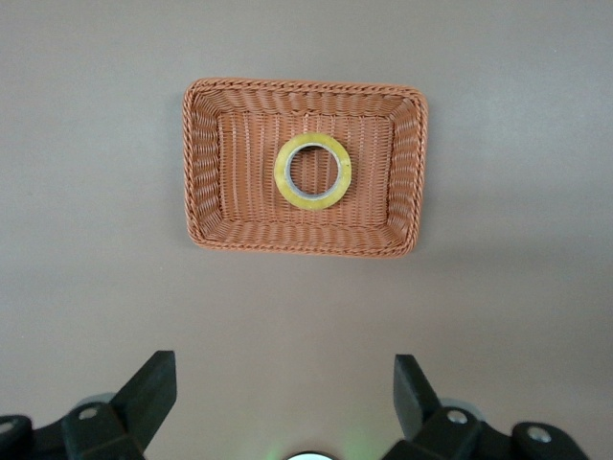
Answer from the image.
Query: How far does the camera sit from the spot at pixel (116, 47) in inches? Leave out the unit.
Result: 22
Query: In this picture, how far from the camera is the spot at pixel (465, 314) in inches? Leave out the unit.
Result: 25
Query: Any idea how far the spot at pixel (599, 335) is from the spot at pixel (147, 242) in inches? Leave out the unit.
Result: 31
Query: What's the distance from my viewpoint to the spot at pixel (503, 221) in inches? Leave out the unit.
Result: 24
